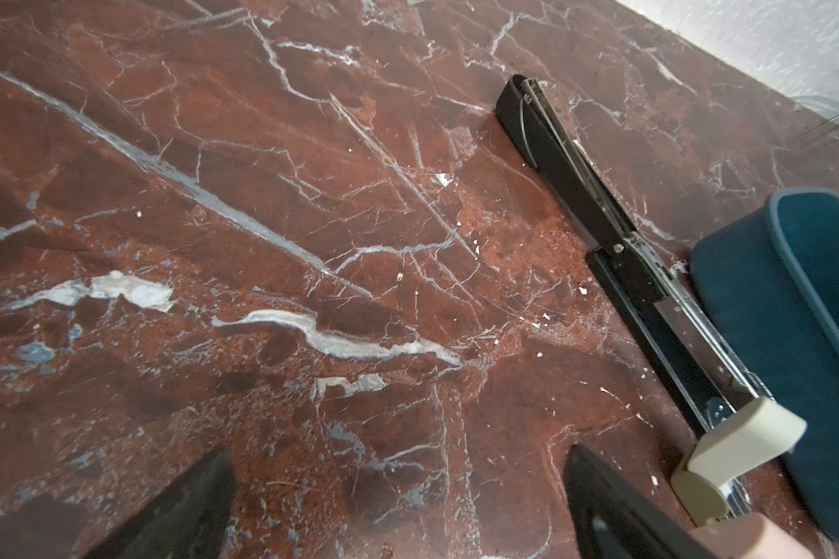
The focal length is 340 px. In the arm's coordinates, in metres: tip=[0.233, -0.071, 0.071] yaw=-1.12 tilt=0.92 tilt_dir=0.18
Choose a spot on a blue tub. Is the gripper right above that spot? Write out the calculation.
Blue tub: at (784, 269)
Going straight down, the gripper lands at: (345, 454)
Offset right in the image ≈ 0.272 m
Offset up in the image ≈ 0.097 m
Image right, in the arm's axes = (cos(yaw), sin(yaw)) = (cos(-1.12), sin(-1.12)) = (0.436, -0.900)
Image up, in the arm's axes = (-sin(yaw), cos(yaw)) = (0.900, 0.436)
Move = offset right × image right + offset up × image up = 0.272 × (0.436, -0.900) + 0.097 × (0.900, 0.436) = (0.206, -0.203) m
Target = tip + move = (0.233, -0.071) + (0.206, -0.203) = (0.439, -0.274) m
Distance to move = √(0.206² + (-0.203)²) = 0.289 m
Lined up (within 0.02 m)? 0.289 ≥ 0.02, so no
